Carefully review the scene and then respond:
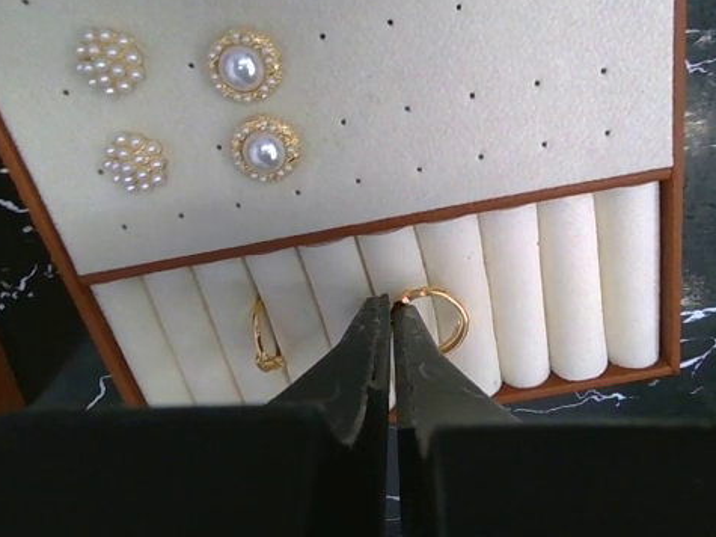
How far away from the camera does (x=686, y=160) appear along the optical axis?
154 mm

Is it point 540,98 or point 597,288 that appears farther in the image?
point 597,288

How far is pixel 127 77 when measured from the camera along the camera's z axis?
0.423 ft

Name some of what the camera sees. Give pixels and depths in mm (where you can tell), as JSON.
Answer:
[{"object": "gold ring", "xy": [434, 320]}, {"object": "pearl earrings", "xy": [246, 67], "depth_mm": 126}]

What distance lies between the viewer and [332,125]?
13.2 centimetres

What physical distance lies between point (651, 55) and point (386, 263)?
0.254 ft

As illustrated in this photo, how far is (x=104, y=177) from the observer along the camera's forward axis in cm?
14.1

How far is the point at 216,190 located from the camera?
14.1 centimetres

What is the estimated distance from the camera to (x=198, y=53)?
12.6cm

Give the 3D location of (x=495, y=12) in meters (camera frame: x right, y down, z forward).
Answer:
(0.028, -0.053, 0.118)

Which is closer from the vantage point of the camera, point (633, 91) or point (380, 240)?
point (633, 91)

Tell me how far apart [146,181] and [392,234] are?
0.059 meters

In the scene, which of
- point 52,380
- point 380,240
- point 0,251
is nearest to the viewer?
point 380,240

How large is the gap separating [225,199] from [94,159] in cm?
3.1

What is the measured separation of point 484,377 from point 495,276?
6.2 cm

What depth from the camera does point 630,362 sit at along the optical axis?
0.162 meters

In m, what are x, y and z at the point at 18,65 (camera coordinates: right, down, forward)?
(-0.073, -0.044, 0.129)

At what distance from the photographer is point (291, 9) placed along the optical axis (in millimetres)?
120
